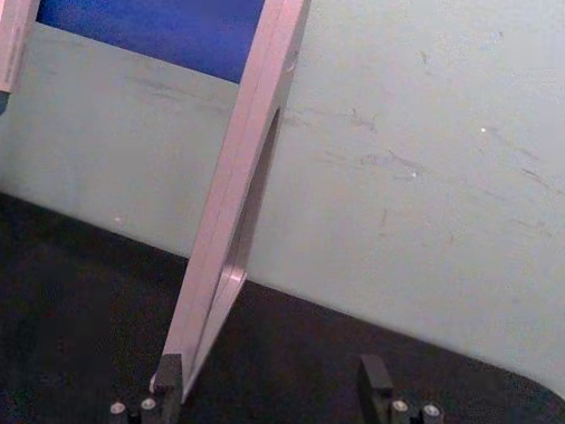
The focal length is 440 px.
Q1. The point at (96, 213) or the point at (554, 145): which one is nearer the camera?
A1. point at (554, 145)

Q2. I'm wondering how far the point at (96, 213) is from the point at (436, 77). (in cm) A rough figure will do. Leave out the unit.
A2. 35

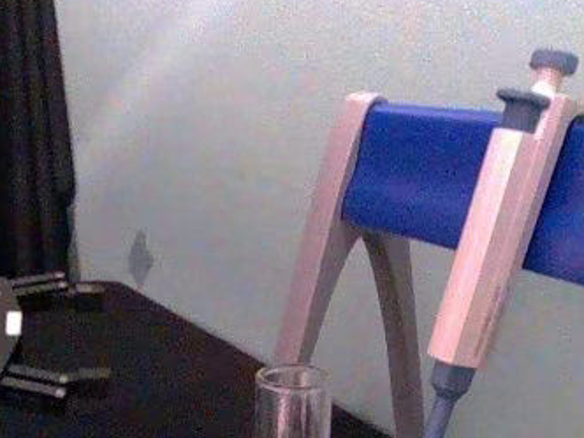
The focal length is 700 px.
Q3. The point at (101, 6) or the point at (60, 278): which one is nearer the camera?
A3. point at (60, 278)

Q4. I'm wondering how far the point at (101, 6) is from the point at (305, 41). (in cm) A rough figure will do. Leave out the unit.
A4. 38

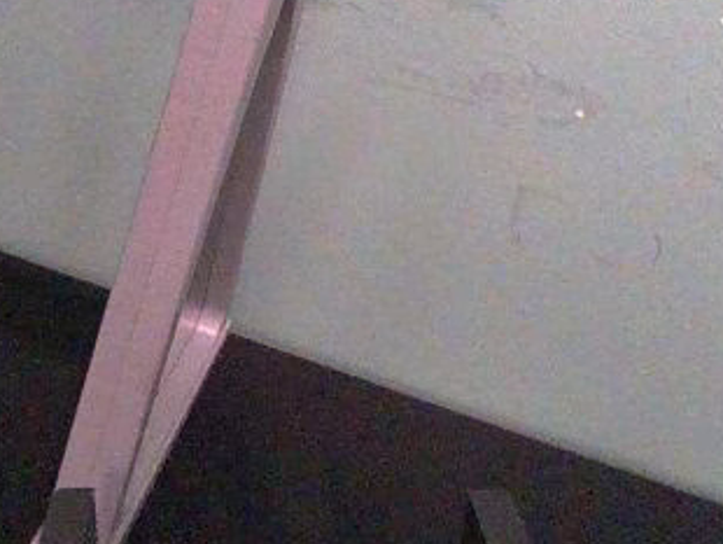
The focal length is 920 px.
Q5. I'm wondering how far the point at (549, 31) is from the point at (52, 61). (in cm) A rough figure will do. Leave out the unit.
A5. 22

